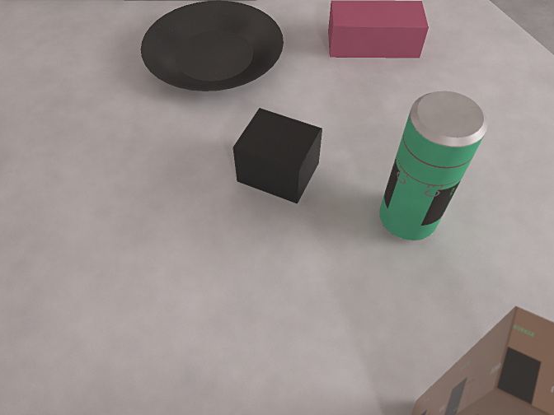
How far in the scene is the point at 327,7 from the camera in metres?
0.626

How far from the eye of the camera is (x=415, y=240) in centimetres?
42.4

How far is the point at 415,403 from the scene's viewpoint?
1.138ft

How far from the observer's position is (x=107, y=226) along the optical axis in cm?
43.9

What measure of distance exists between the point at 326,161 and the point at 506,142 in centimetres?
18.9

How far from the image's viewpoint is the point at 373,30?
0.537 m

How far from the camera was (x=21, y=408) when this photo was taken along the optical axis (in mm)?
351

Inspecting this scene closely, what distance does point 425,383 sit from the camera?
0.360 metres

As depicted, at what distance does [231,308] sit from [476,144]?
22.5 cm

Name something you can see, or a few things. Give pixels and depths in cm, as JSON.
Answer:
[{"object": "can", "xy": [430, 162], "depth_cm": 33.8}, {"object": "plate", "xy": [212, 45], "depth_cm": 57.8}, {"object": "block", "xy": [377, 29], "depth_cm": 53.7}, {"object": "box", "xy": [277, 155], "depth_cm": 41.8}]

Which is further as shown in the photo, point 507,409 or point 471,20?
point 471,20

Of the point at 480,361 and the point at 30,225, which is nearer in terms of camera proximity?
the point at 480,361

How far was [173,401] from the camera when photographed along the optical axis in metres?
0.354

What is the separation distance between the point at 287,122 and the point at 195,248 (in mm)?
142

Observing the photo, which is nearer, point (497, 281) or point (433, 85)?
point (497, 281)

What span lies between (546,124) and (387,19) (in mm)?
207

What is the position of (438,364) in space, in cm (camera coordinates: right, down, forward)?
(12.4, 12.1, 36.8)

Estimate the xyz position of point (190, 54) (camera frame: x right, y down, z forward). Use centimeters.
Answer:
(-10.4, -18.2, 56.8)
